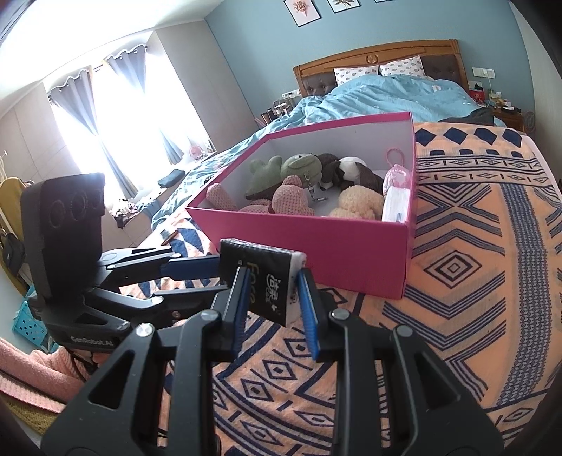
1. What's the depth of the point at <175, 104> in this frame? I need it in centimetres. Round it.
222 centimetres.
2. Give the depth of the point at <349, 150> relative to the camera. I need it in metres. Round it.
0.35 metres.
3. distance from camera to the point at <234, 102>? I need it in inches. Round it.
103 inches.
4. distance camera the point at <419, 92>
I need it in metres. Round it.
1.01 metres.
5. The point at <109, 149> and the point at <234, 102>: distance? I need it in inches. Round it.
69 inches.
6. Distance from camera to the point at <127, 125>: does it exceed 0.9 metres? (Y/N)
Y.
